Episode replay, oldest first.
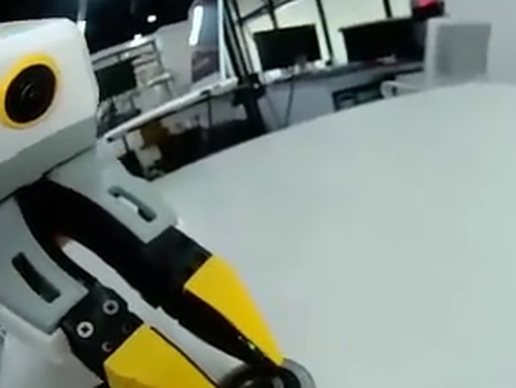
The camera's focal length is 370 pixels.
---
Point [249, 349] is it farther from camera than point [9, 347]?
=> No
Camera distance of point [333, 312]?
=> The distance from the camera to point [333, 312] is 18 cm.
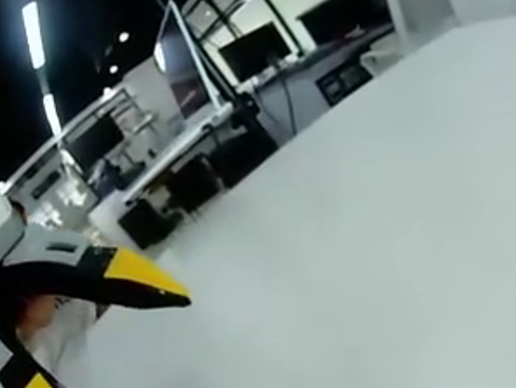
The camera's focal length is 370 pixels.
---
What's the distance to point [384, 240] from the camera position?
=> The camera is separated from point [384, 240] by 26 cm.
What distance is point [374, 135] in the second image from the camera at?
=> The camera is separated from point [374, 135] in the second image by 46 cm.
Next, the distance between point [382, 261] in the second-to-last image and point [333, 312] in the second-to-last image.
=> The distance from point [382, 261] in the second-to-last image to point [333, 312] in the second-to-last image is 5 cm.
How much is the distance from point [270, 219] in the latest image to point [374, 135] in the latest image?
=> A string stretched from point [270, 219] in the latest image to point [374, 135] in the latest image would measure 18 cm.
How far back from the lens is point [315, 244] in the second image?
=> Measured from the camera, point [315, 244] in the second image is 31 cm away.
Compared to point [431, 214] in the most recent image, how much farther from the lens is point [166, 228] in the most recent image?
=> The distance from the camera to point [166, 228] in the most recent image exceeds that to point [431, 214] in the most recent image by 308 cm.
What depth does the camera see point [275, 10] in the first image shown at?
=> The camera sees point [275, 10] in the first image shown at a depth of 405 cm.
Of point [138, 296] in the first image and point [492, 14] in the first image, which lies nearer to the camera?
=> Of point [138, 296] in the first image and point [492, 14] in the first image, nearest the camera position is point [138, 296] in the first image.
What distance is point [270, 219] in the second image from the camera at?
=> Along the camera's viewing axis, point [270, 219] in the second image is 42 cm out.
